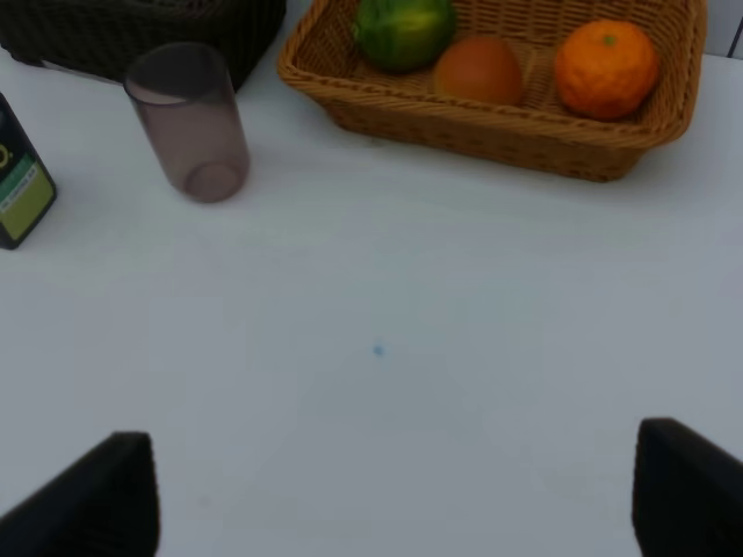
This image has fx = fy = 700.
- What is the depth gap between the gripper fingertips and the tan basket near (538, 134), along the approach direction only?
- roughly 15.0 inches
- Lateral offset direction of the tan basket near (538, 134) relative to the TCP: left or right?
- right
